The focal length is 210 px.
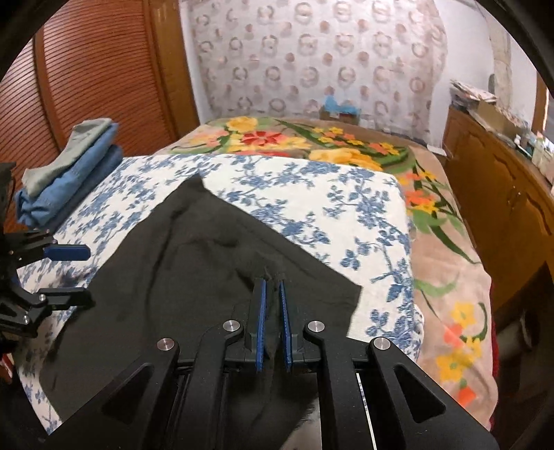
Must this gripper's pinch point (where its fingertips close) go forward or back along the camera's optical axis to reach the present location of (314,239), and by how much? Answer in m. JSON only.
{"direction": "forward", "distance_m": 0.058}

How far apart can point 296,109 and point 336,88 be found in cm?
43.3

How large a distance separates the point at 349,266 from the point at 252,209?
0.112m

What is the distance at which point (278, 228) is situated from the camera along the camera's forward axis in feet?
0.655

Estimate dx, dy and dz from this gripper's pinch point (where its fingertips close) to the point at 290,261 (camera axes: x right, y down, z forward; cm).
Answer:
(1.4, -1.1, 3.9)

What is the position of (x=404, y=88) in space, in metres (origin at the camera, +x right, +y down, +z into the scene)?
(1.086, -1.151, 1.193)

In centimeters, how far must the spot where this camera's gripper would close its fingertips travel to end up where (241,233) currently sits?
7.0

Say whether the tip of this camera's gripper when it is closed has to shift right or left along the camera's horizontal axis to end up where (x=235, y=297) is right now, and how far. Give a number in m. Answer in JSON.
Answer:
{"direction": "left", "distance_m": 0.025}

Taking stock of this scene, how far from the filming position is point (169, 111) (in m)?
1.094

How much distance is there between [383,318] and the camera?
129 millimetres

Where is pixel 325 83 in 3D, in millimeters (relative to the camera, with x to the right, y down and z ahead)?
(467, -1247, 1476)

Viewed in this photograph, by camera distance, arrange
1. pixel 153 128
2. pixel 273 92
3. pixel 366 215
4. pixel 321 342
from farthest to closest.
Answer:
pixel 273 92 > pixel 153 128 > pixel 366 215 > pixel 321 342

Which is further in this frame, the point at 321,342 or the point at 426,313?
the point at 426,313

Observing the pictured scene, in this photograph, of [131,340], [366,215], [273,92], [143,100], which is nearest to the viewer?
[131,340]

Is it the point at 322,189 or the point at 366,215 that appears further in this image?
the point at 322,189

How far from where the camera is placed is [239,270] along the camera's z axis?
0.150 m

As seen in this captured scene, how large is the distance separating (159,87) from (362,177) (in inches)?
51.98

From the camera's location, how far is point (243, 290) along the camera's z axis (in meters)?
0.140

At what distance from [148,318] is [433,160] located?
1253 millimetres

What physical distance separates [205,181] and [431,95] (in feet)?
6.371

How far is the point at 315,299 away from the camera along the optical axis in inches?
5.64

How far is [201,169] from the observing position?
29.4cm

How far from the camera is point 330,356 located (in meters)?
0.060

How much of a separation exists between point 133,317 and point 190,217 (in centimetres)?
11.0

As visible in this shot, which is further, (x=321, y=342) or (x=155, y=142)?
(x=155, y=142)

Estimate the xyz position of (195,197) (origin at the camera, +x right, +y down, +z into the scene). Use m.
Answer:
(-0.085, -0.036, 0.226)

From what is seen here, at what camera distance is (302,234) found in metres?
0.192
